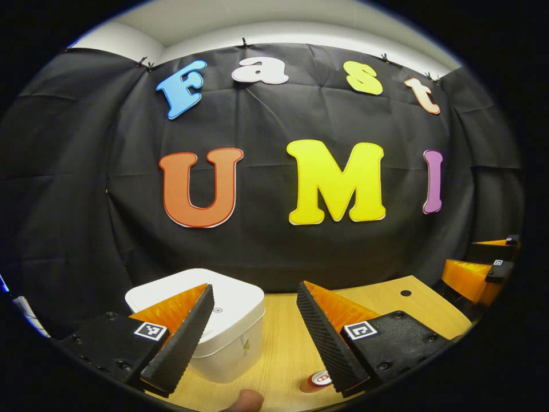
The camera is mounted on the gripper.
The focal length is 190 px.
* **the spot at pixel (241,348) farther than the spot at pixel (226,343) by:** 33 mm
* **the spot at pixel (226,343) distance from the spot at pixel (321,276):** 480 mm
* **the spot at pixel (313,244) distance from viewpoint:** 555 mm
